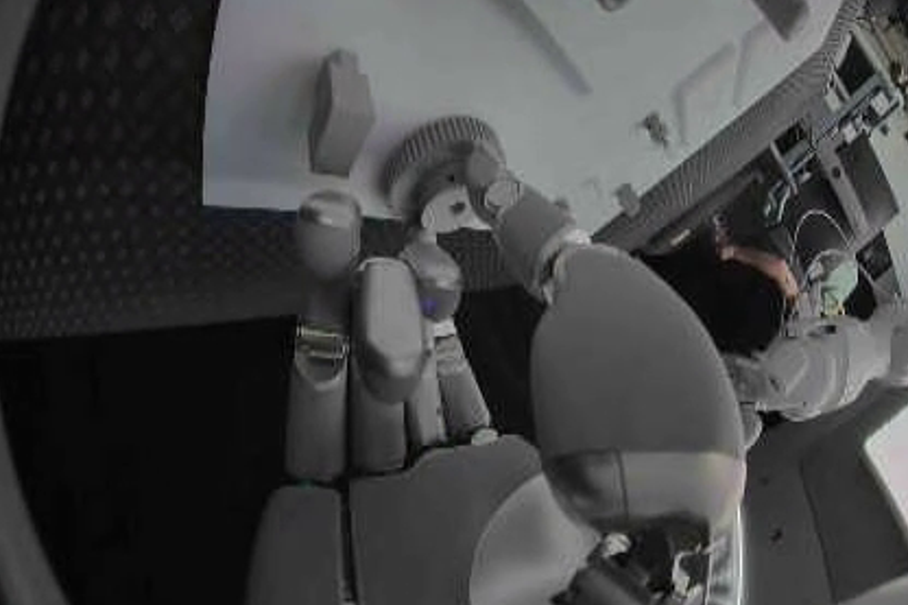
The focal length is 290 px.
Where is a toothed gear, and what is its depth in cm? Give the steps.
Location: (431, 160)
Edges: (388, 193), (487, 125)
Size in the image = √((487 - 388)² + (193 - 125)²) = 120 px
Real size ≈ 5.0 cm
Depth = focal length · real size / size in the image = 290 · 5.0 / 120 = 12.1 cm
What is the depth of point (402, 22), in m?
0.077
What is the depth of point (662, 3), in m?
0.097
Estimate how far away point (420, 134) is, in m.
0.117
